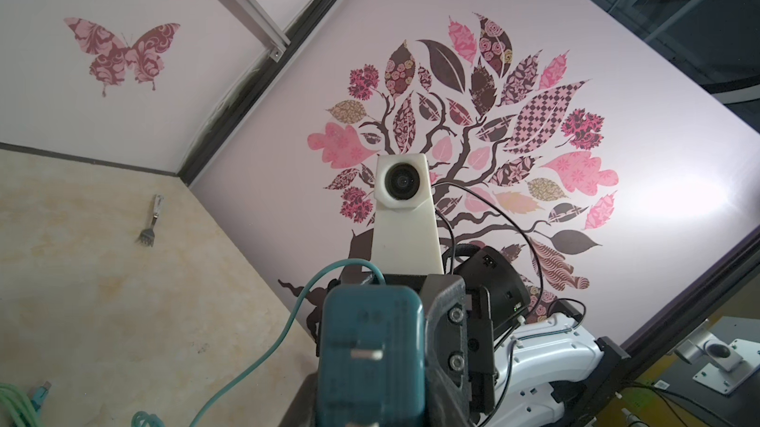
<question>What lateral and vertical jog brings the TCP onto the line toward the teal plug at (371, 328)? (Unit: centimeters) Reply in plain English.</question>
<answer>Depth aside, aligning with the teal plug at (371, 328) needs a move of 0.1 cm right and 2.5 cm up.</answer>
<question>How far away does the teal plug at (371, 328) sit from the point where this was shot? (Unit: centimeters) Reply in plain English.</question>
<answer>The depth of the teal plug at (371, 328) is 8.2 cm.</answer>
